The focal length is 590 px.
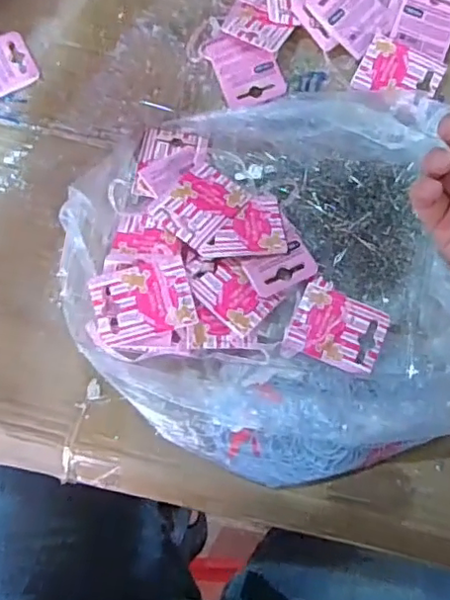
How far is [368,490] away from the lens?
37.5 cm

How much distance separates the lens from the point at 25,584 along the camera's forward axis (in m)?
0.493

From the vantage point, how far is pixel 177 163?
0.419m

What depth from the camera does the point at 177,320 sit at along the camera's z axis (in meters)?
0.375

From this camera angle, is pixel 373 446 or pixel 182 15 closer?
pixel 373 446

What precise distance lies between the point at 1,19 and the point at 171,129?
0.175m

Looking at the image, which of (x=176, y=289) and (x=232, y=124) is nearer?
(x=176, y=289)

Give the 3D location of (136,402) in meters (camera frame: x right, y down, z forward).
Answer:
(-0.055, 0.067, 0.398)

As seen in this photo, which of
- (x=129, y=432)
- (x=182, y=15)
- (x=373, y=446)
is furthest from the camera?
(x=182, y=15)

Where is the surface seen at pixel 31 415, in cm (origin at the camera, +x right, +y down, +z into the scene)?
(-12.6, 7.6, 41.3)

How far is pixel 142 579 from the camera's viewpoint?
1.766ft

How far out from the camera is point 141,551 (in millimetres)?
540

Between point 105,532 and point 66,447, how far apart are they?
0.438ft

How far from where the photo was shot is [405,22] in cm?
43.0

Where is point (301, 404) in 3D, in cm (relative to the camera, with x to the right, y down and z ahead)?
(4.9, 6.5, 36.9)

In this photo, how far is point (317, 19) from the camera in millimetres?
439

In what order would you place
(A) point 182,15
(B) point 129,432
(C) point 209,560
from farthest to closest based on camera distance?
(C) point 209,560 → (A) point 182,15 → (B) point 129,432

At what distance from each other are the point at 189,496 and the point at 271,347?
0.117 metres

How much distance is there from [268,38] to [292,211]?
0.138 metres

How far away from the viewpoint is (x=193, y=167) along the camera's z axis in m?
0.412

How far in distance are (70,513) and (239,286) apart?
0.835 feet

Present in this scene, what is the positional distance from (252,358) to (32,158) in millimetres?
221
